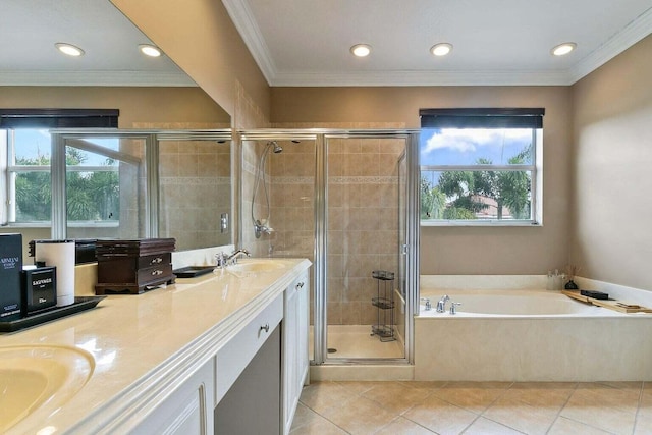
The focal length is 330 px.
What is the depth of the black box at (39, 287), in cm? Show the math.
Edges: (37, 266), (37, 312)
True size ≈ 11.0 cm
Size in pixels = 312 − 266 = 46 px
Depth = focal length × true size / size in pixels = 330 × 11.0 / 46 = 78.9 cm
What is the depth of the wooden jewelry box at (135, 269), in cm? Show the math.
Edges: (97, 266), (172, 266)
True size ≈ 25.1 cm
Size in pixels = 172 − 97 = 75 px
Depth = focal length × true size / size in pixels = 330 × 25.1 / 75 = 110.4 cm
